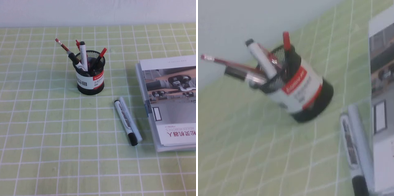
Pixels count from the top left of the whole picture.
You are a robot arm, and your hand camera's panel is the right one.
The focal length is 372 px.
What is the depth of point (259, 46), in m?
0.570
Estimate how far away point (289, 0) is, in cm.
82.3
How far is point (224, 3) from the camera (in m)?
0.848
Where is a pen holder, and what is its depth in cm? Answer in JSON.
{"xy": [303, 91], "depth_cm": 53.8}
